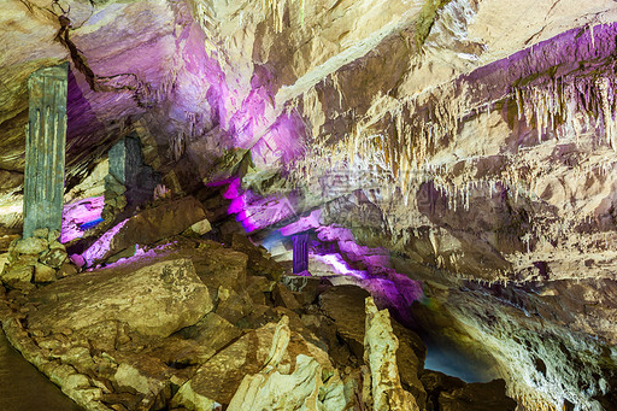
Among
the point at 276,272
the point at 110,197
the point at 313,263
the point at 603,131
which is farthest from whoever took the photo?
the point at 313,263

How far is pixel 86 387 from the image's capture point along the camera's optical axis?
183 inches

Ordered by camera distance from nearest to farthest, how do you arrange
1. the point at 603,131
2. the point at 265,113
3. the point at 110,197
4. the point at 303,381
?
the point at 303,381 → the point at 603,131 → the point at 265,113 → the point at 110,197

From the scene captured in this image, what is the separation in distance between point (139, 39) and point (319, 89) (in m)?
4.46

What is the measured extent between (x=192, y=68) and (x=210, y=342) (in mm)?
6729

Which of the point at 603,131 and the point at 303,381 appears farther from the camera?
the point at 603,131

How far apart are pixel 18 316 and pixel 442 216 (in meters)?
7.78

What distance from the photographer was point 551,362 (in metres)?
9.91

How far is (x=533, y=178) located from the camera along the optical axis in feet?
21.3

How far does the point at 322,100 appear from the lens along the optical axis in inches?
317

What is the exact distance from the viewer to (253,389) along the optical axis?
3432 mm

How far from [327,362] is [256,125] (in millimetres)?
7240

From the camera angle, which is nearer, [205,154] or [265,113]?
[265,113]

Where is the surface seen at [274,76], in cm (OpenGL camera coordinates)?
(-61, 242, -787)

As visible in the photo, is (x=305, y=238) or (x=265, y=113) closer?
(x=265, y=113)

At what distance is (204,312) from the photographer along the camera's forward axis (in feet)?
23.9

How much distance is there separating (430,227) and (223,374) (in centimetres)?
637

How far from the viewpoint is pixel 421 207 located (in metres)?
9.32

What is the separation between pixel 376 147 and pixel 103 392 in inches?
233

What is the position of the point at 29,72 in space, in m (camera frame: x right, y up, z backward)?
(-6.16, 2.97, -9.78)

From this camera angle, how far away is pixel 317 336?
8.70 m

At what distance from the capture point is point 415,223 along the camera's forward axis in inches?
392

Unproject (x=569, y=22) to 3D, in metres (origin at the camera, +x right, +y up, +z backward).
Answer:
(3.18, 2.23, -4.82)
